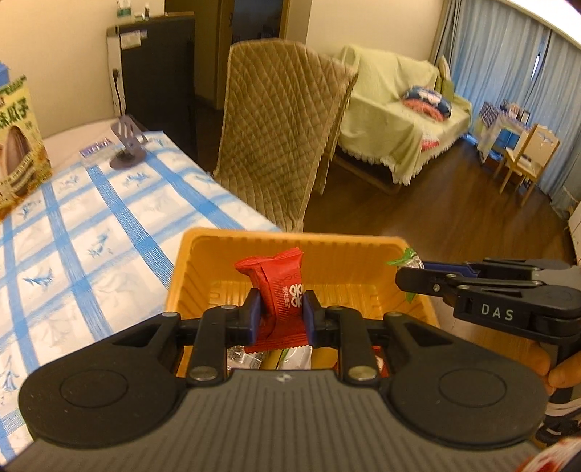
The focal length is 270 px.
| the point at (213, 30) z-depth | 7ft |
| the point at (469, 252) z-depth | 5ft |
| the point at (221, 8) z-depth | 6ft |
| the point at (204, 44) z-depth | 7ft |
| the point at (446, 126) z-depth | 7ft |
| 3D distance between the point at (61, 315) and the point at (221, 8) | 9ft |
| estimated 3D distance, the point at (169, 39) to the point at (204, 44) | 6ft |
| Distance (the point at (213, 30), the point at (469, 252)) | 10ft |
